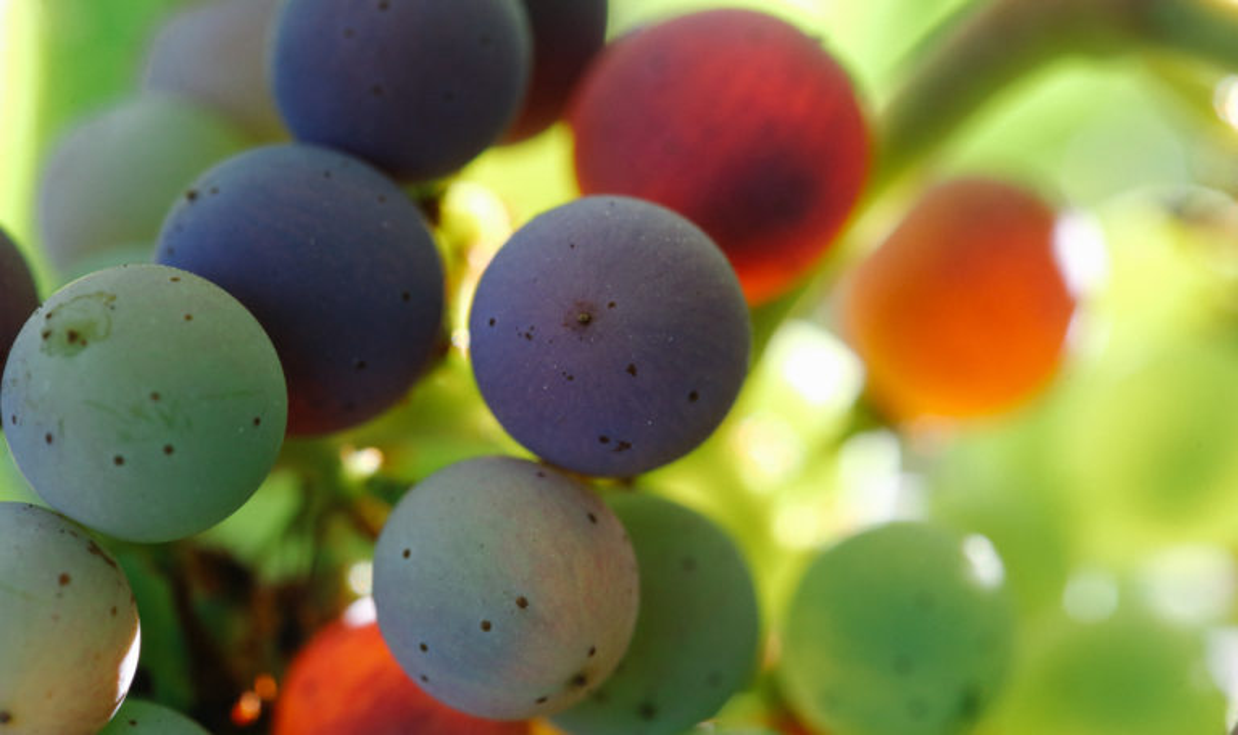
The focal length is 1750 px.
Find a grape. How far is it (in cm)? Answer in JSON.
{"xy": [727, 136], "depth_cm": 8.8}
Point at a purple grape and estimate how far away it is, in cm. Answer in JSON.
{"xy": [318, 273], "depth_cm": 7.8}
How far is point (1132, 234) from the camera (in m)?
0.126
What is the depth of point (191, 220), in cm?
7.9
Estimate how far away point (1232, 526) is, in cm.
11.9
